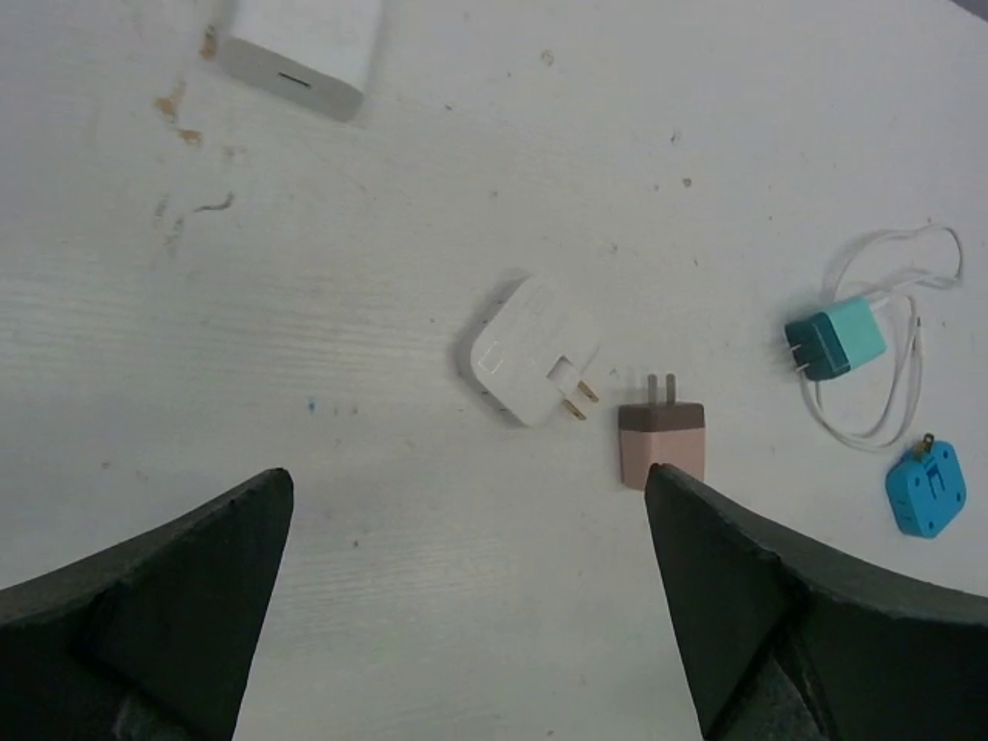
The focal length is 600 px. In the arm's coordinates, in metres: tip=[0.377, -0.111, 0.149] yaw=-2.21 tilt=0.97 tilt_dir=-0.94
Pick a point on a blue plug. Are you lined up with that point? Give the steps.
Blue plug: pixel (923, 485)
Where the gripper would land if lowered vertically: (364, 449)
Gap right in the picture ≈ 0.394 m
Gap up in the picture ≈ -0.032 m
Picture right, in the arm's axes = (cos(yaw), sin(yaw)) = (cos(-2.21), sin(-2.21)) = (-0.597, -0.803)
Picture up, in the arm's axes = (-sin(yaw), cos(yaw)) = (0.803, -0.597)
Move = gap right · picture right + gap up · picture up = 0.394 · (-0.597, -0.803) + (-0.032) · (0.803, -0.597) = (-0.261, -0.297) m
Target = tip + move = (0.377, -0.111) + (-0.261, -0.297) = (0.116, -0.408) m
Length of the move = √((-0.261)² + (-0.297)²) = 0.395 m
Lined up (within 0.02 m)? 0.395 ≥ 0.02, so no
